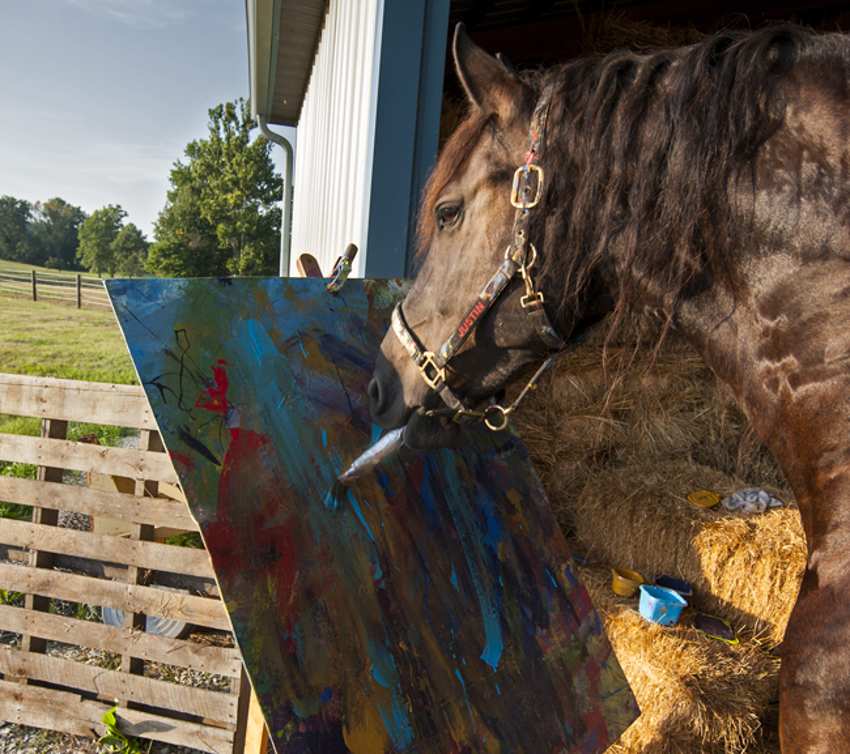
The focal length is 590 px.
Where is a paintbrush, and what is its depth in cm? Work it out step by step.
Location: (364, 465)
Endpoints: (324, 505), (403, 427)
Size in the image = √((403 − 324)² + (505 − 427)²) = 111 px
Real size ≈ 16.0 cm
Distance from the camera = focal length × real size ÷ size in the image = 590 × 16.0 ÷ 111 = 85.0 cm
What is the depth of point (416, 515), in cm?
87.7
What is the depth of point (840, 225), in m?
0.595
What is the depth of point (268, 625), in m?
0.708
